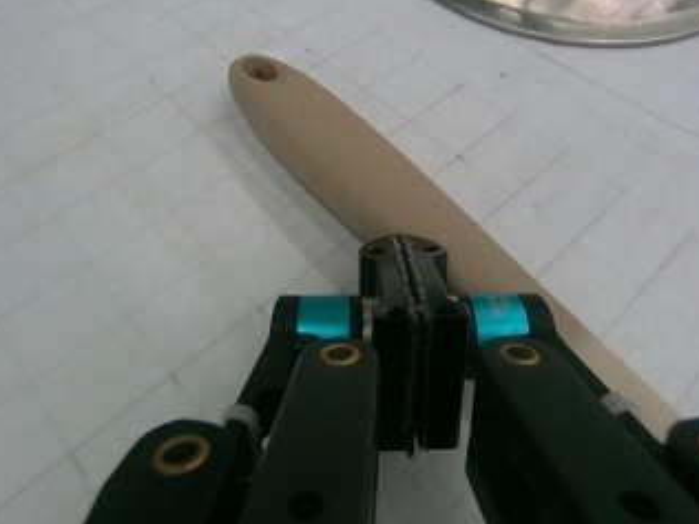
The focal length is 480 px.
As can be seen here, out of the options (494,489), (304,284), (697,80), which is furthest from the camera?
(697,80)

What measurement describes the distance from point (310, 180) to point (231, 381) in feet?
0.172

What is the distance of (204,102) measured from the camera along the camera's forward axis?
148mm

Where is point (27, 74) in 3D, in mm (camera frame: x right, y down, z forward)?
(-106, -62, 156)

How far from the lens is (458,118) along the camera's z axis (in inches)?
5.67

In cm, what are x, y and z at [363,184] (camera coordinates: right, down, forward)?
(0.3, -1.6, 10.1)

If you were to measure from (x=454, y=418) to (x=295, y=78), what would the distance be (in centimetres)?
10.2

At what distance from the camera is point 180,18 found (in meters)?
0.171

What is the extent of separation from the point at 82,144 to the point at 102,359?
69 mm

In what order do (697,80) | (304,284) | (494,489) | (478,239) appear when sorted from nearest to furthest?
1. (494,489)
2. (478,239)
3. (304,284)
4. (697,80)

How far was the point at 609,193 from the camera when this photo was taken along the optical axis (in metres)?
0.129

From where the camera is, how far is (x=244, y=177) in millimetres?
132

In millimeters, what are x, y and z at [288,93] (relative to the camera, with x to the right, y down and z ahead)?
(-16, -45, 127)

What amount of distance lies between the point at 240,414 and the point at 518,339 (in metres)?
0.040

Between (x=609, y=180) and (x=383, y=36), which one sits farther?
(x=383, y=36)

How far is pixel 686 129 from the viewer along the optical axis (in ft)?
0.464

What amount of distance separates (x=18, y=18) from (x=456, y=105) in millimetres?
160

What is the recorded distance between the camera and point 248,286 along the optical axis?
0.115 m

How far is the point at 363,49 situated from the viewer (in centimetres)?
16.1

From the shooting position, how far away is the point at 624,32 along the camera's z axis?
16.0 centimetres

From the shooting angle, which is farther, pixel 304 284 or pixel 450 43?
pixel 450 43

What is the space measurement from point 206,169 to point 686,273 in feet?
0.416

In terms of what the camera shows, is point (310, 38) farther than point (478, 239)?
Yes
